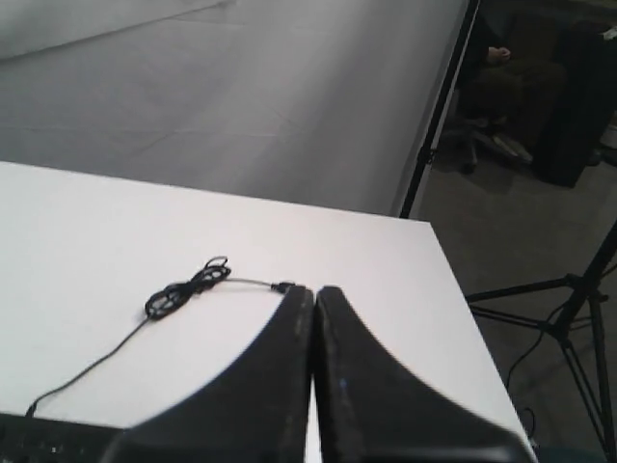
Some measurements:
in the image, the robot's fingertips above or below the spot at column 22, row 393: above
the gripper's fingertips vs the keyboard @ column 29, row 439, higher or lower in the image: higher
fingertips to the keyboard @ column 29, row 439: 281 millimetres
